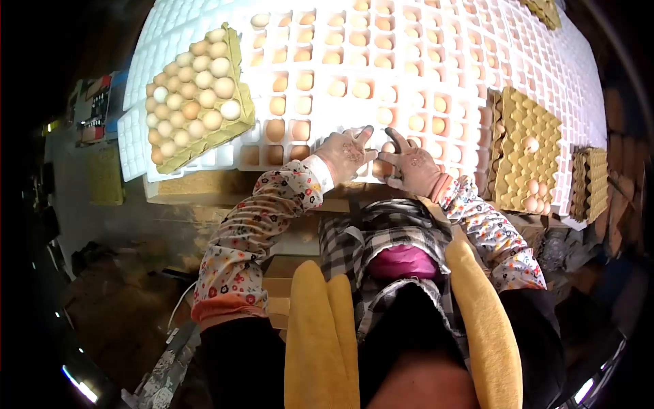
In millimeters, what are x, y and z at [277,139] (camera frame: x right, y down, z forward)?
(-141, -147, 420)

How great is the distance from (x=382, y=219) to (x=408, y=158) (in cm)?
13.4

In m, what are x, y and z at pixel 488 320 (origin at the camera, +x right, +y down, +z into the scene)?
(0.138, 0.106, 0.140)

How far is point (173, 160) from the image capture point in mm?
346

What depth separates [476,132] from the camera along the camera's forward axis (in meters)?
0.422

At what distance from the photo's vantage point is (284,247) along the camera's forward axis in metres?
1.333

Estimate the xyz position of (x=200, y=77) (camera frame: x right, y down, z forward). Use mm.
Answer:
(-283, -259, 283)

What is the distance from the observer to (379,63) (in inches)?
15.09

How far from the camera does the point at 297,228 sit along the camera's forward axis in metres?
1.536

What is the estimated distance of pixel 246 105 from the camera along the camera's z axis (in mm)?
364

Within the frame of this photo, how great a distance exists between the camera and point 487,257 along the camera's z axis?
288mm

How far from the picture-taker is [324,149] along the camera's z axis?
0.336 metres

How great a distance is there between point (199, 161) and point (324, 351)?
19.90 inches

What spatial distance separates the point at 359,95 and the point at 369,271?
0.367 metres

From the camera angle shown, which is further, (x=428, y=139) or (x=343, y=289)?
(x=428, y=139)

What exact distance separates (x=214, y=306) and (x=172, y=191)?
0.677 meters

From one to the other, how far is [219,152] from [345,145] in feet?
1.009

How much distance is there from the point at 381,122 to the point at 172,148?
0.479 m

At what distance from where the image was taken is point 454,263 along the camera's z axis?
229mm
